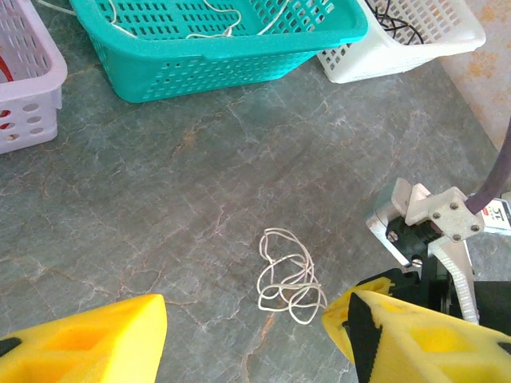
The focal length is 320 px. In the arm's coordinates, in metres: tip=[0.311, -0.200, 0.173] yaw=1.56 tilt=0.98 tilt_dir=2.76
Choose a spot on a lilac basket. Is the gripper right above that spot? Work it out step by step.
Lilac basket: pixel (33, 64)
Going straight down, the gripper lands at: (152, 325)
Gap right in the image ≈ -0.107 m
Gap up in the image ≈ 0.156 m
Image right, in the arm's axes = (cos(yaw), sin(yaw)) = (cos(1.56), sin(1.56)) = (0.011, 1.000)
Image up, in the arm's axes = (-sin(yaw), cos(yaw)) = (-1.000, 0.011)
Move = gap right × image right + gap up × image up = -0.107 × (0.011, 1.000) + 0.156 × (-1.000, 0.011) = (-0.157, -0.105) m
New position = tip + move = (0.311, -0.200) + (-0.157, -0.105) = (0.154, -0.305) m
Distance to move = √((-0.157)² + (-0.105)²) = 0.189 m
Lined up (within 0.02 m)? 0.189 ≥ 0.02, so no
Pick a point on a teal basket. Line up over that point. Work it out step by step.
Teal basket: pixel (187, 68)
Going straight down, the gripper lands at: (152, 325)
Gap right in the image ≈ -0.010 m, after correcting for the viewing angle (in raw pixels, the point is right of the landing spot)
Gap up in the image ≈ 0.176 m
Image right, in the arm's axes = (cos(yaw), sin(yaw)) = (cos(1.56), sin(1.56)) = (0.011, 1.000)
Image up, in the arm's axes = (-sin(yaw), cos(yaw)) = (-1.000, 0.011)
Move = gap right × image right + gap up × image up = -0.010 × (0.011, 1.000) + 0.176 × (-1.000, 0.011) = (-0.176, -0.008) m
New position = tip + move = (0.311, -0.200) + (-0.176, -0.008) = (0.135, -0.208) m
Distance to move = √((-0.176)² + (-0.008)²) = 0.176 m
Lined up before moving (within 0.02 m)? 0.176 ≥ 0.02, so no
